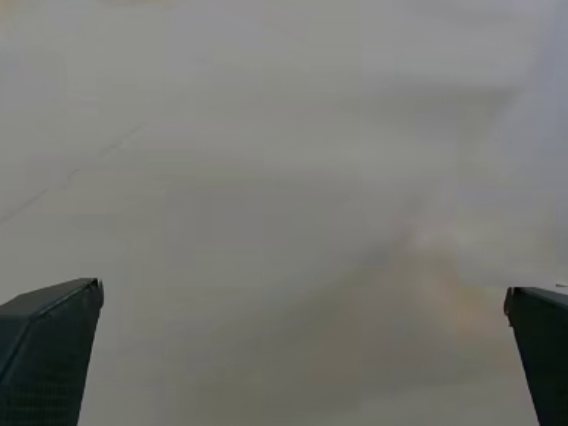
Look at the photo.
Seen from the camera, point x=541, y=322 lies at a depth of 9 cm.
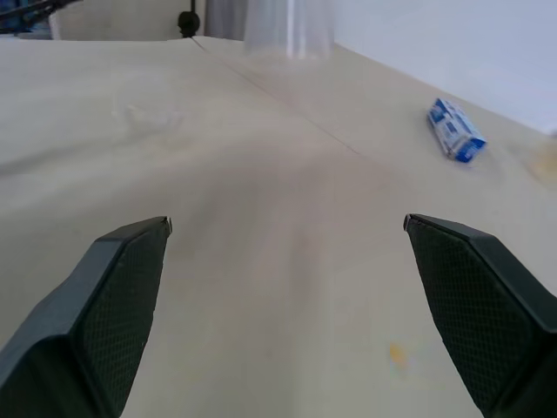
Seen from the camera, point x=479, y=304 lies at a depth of 7 cm.
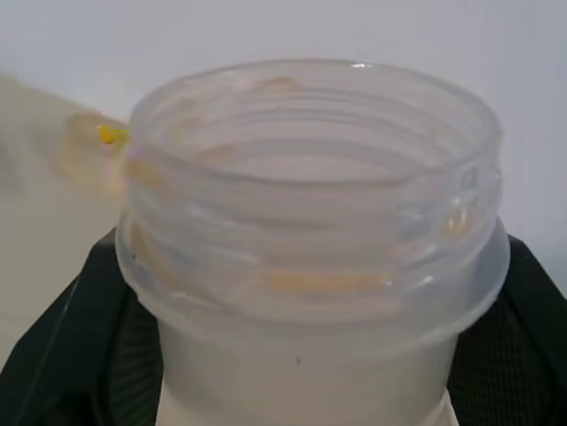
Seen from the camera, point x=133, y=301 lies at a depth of 7 cm.
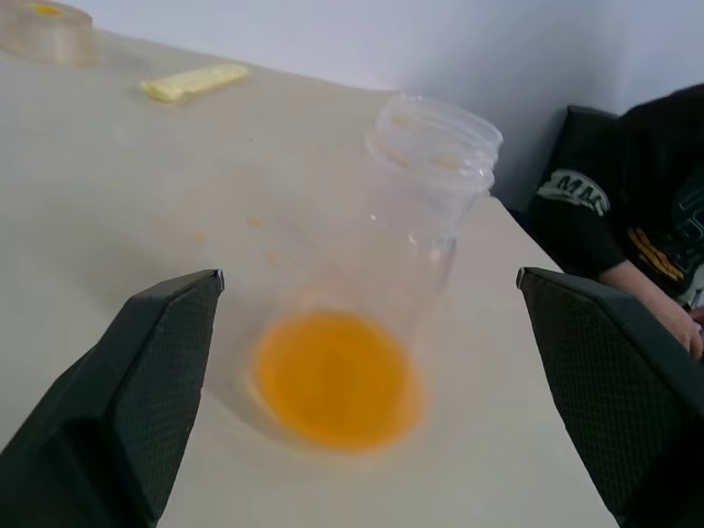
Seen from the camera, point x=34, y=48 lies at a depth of 51 cm.
